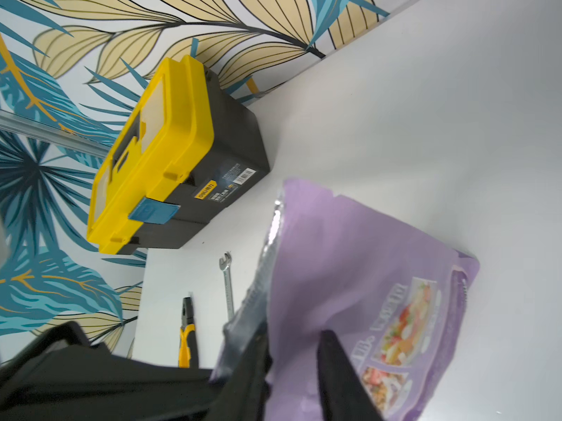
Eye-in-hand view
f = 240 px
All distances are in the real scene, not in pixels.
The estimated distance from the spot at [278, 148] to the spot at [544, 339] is 38.2 centimetres.
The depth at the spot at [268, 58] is 42.5 centimetres.
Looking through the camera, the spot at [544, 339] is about 17.8 centimetres away.
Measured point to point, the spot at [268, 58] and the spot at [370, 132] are 24.0 centimetres apart.
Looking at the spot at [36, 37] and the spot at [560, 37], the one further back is the spot at [36, 37].
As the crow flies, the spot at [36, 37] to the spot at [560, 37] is 70.6 centimetres.
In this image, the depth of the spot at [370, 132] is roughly 31.2 centimetres.
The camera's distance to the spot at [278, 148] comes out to 42.4 centimetres.
